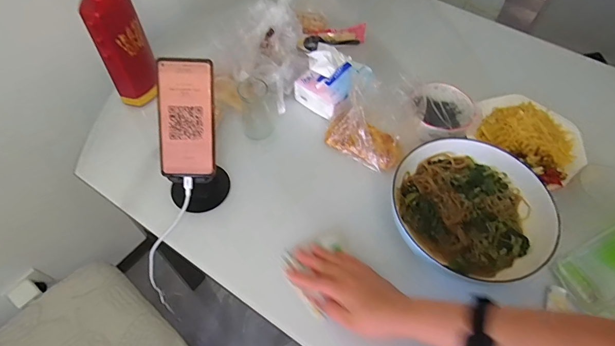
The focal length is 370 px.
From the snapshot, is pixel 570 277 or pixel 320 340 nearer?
pixel 320 340

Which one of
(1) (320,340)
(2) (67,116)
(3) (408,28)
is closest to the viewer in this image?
(1) (320,340)

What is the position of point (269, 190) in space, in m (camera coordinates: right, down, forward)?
(-0.067, 0.031, 0.651)

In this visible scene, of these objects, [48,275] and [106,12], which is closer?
[106,12]

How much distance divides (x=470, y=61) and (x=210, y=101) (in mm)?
601

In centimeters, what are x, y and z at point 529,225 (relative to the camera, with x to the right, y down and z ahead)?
(33.2, 7.8, 54.8)

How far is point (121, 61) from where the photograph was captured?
0.600 meters

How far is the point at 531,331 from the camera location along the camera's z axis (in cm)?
35.0

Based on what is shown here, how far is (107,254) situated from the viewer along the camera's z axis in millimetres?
1129

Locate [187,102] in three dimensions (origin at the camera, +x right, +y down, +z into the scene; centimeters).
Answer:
(-16.3, -9.7, 50.1)

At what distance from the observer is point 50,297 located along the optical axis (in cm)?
76.7

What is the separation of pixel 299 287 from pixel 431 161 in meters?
0.301

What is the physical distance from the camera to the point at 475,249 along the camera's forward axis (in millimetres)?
521

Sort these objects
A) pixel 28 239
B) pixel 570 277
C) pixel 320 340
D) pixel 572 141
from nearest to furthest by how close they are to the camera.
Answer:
pixel 320 340 → pixel 570 277 → pixel 572 141 → pixel 28 239

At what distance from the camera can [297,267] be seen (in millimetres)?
527

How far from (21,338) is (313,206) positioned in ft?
2.064

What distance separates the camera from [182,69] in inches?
19.29

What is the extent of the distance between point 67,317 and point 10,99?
0.636 metres

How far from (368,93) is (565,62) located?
61.6 centimetres

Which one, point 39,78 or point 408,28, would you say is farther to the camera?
point 39,78

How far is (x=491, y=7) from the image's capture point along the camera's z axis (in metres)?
1.132

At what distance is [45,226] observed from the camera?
3.344 feet

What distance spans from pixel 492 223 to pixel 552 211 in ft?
0.266
